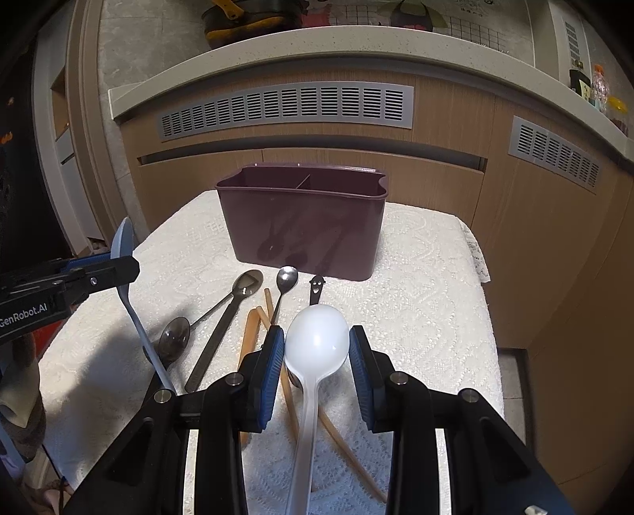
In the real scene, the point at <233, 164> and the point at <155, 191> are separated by 319 millimetres, point to point.
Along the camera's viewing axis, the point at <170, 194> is 590 millimetres out.
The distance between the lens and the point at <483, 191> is 367 millimetres.
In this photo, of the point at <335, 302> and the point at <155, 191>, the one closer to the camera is the point at <335, 302>.
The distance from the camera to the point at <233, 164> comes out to 488 millimetres.
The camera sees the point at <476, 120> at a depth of 295 millimetres.
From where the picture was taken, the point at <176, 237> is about 367 millimetres away.
